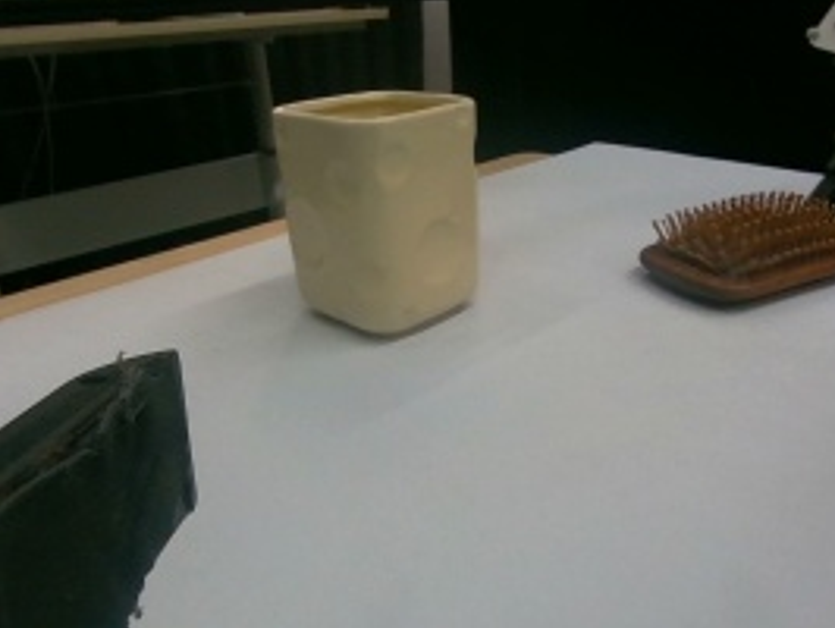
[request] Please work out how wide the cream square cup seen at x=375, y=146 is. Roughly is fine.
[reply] 4 inches
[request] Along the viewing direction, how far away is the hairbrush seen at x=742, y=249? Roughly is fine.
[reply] 14 inches
